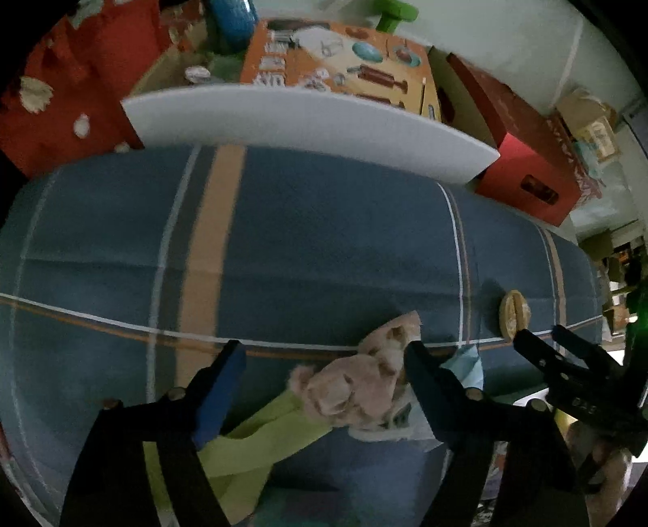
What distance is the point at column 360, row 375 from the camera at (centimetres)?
12.3

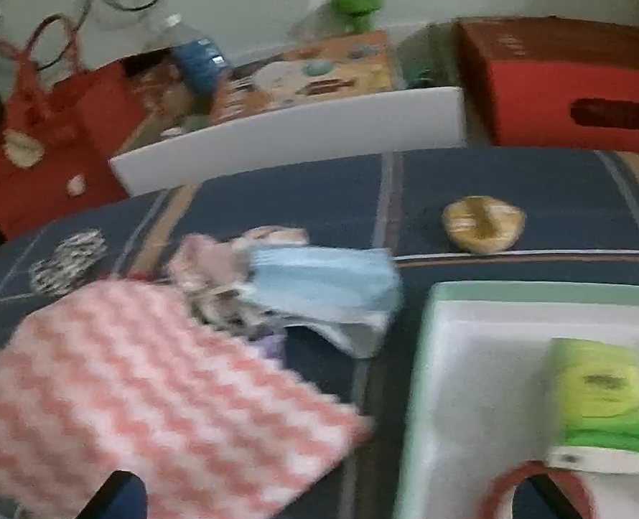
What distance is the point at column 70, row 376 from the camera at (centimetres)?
15.0

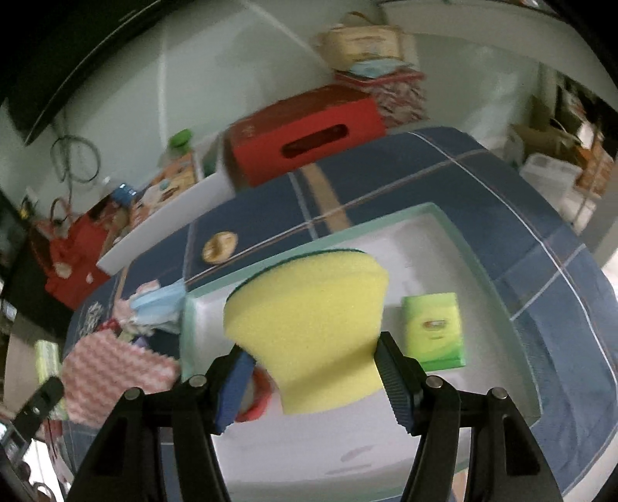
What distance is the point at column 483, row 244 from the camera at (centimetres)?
20.4

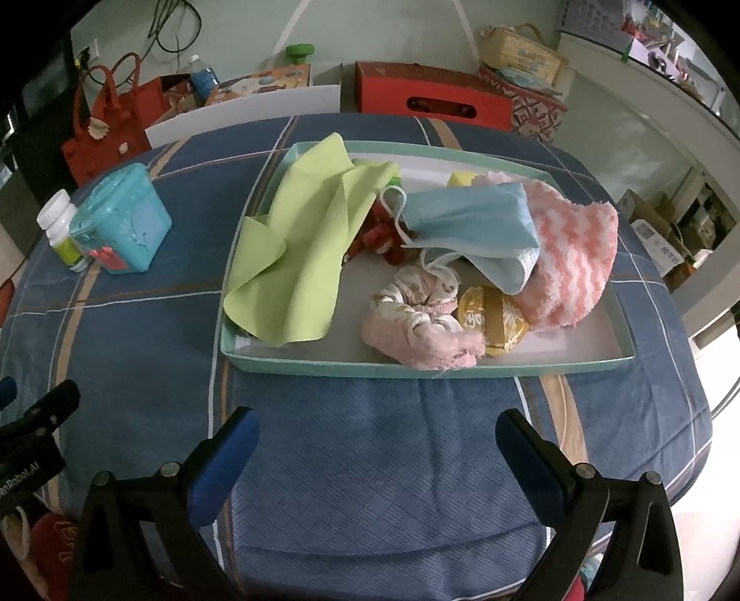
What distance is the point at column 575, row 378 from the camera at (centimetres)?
18.0

